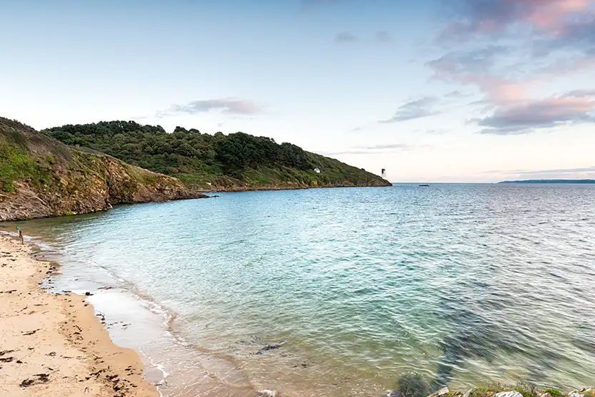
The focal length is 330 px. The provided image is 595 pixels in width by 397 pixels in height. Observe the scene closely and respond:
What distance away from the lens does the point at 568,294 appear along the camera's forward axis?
2290 cm

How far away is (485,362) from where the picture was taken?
14.4 metres

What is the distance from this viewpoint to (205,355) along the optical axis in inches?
583

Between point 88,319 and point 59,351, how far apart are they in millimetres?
4026

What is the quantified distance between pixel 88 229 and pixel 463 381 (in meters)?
55.1

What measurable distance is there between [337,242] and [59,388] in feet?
112

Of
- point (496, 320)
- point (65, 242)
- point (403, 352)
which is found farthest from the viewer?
point (65, 242)

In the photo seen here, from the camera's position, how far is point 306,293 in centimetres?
2307

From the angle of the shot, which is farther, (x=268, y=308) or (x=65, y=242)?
(x=65, y=242)

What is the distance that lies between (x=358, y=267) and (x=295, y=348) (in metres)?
15.5

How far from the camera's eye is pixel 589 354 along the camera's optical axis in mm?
15032

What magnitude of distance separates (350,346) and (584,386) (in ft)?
29.8

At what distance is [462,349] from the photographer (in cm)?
1545

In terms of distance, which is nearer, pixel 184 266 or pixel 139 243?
pixel 184 266

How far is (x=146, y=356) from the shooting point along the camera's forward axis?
47.2ft

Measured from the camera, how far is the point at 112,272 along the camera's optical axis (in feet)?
92.4

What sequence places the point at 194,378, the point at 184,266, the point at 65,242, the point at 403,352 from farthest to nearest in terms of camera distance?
the point at 65,242 > the point at 184,266 > the point at 403,352 > the point at 194,378

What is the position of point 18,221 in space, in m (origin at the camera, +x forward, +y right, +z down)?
(57.14, -49.59, 4.19)

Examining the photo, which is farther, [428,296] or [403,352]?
[428,296]

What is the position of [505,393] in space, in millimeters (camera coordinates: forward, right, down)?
(7678, 4877, 4607)

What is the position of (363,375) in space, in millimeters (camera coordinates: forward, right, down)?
(13268, 2701, 7306)

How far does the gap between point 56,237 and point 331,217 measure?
164 ft

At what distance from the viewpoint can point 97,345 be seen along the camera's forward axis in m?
14.9
